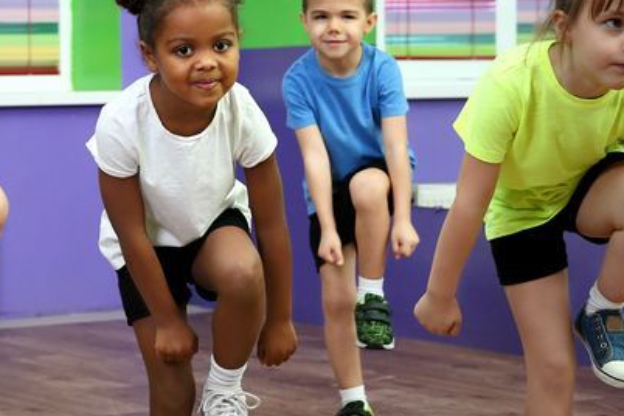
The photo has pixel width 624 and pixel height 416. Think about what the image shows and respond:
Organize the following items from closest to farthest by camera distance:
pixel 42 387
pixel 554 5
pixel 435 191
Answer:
pixel 554 5
pixel 42 387
pixel 435 191

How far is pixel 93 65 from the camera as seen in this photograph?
6.20 m

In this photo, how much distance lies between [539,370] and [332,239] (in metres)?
0.92

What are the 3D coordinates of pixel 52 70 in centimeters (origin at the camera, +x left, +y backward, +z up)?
(96, -616, 51)

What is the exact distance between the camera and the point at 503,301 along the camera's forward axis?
17.3 feet

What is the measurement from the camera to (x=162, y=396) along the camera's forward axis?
2627 millimetres

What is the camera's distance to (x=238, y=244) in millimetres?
2646

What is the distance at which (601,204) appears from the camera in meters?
2.70

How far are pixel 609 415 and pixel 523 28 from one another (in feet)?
7.80

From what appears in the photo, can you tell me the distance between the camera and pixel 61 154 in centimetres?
607

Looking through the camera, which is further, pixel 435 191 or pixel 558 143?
pixel 435 191

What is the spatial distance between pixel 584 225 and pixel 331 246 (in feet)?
2.98

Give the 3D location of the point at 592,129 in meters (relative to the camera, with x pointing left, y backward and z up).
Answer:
(-0.43, -2.64, 0.12)

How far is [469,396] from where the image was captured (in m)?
4.54

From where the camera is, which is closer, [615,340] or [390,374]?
[615,340]

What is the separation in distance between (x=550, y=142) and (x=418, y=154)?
3318 millimetres

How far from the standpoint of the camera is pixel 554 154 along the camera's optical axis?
267 centimetres

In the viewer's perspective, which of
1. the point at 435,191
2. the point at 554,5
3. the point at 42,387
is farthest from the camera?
the point at 435,191

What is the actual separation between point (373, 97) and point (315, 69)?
147 millimetres

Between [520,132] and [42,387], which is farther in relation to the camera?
[42,387]

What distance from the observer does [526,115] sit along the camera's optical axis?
2645 millimetres

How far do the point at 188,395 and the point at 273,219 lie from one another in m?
0.31

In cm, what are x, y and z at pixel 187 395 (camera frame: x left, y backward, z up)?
(20, -264, -30)
